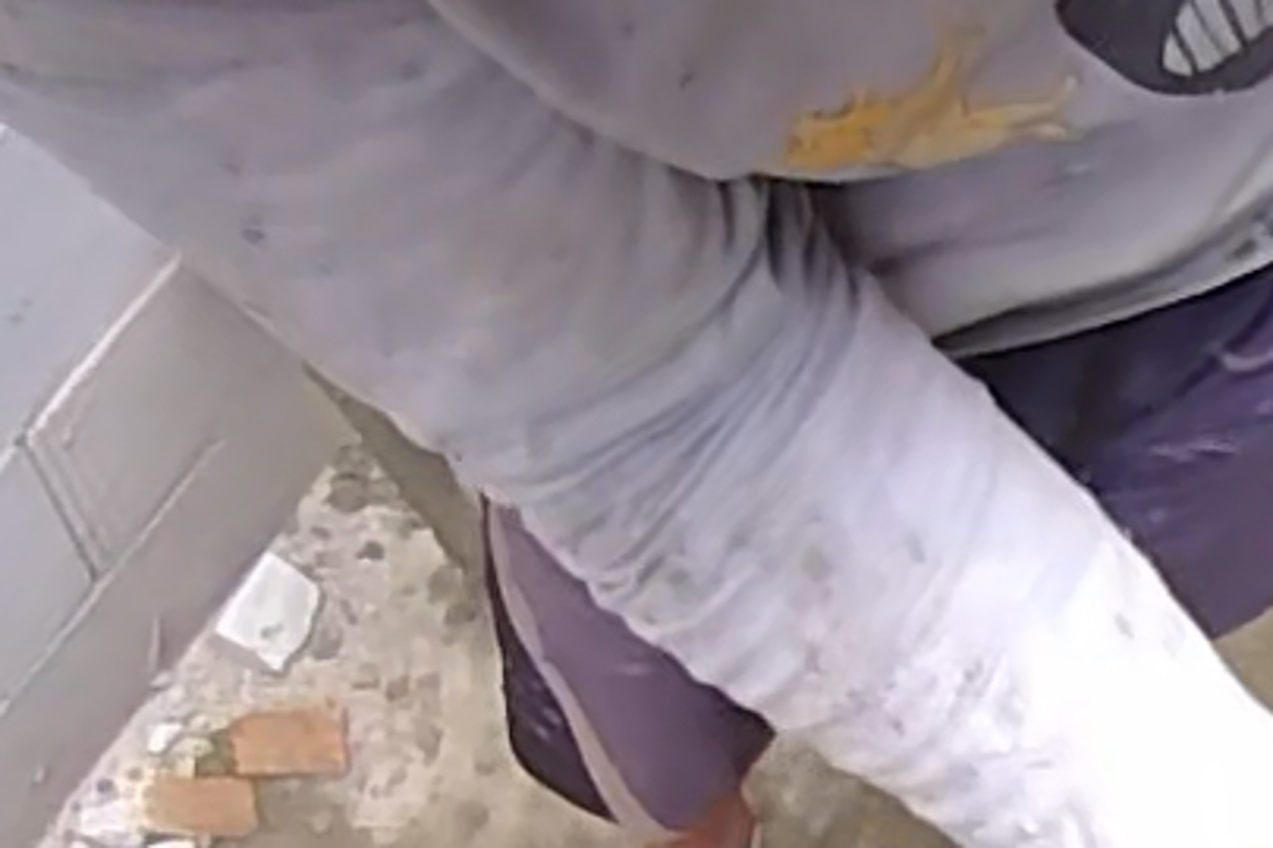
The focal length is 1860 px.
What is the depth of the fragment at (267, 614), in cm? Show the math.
Opposite edges: (303, 572), (244, 655)
True span ≈ 7.9 cm
Span in the image = √((303 - 244)² + (655 - 572)²) = 102 px
Distance = focal length · true span / span in the image = 1860 · 7.9 / 102 = 144.1 cm
